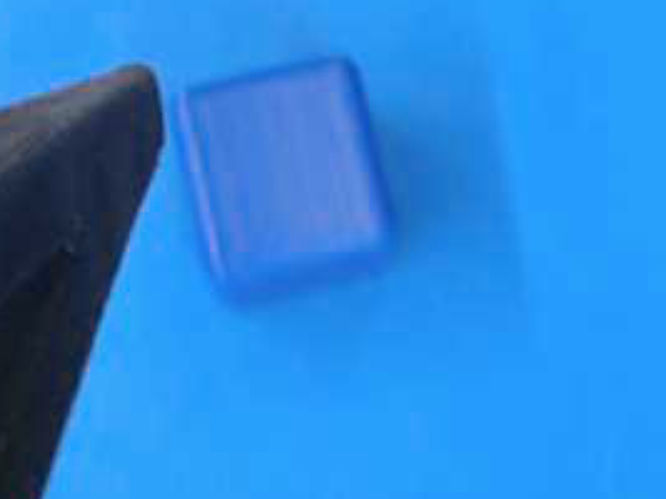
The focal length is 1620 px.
> Jaw opening for the block seen at 288,175? Round it. Write numbers in words.
Four centimetres
> Depth estimate for the block seen at 288,175, please. Round it. Write numbers in words.
Thirty-two centimetres
